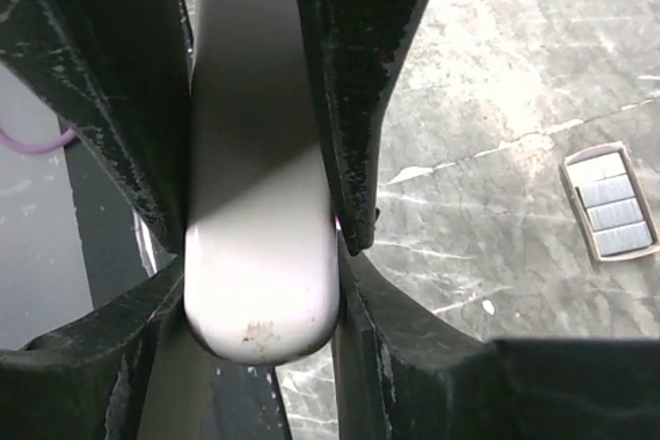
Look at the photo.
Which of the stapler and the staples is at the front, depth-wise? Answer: stapler
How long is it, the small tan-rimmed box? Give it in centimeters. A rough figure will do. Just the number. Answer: 6
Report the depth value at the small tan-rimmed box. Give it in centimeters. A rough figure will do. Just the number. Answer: 29
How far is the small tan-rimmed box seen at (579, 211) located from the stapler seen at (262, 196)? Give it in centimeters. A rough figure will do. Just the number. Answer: 25
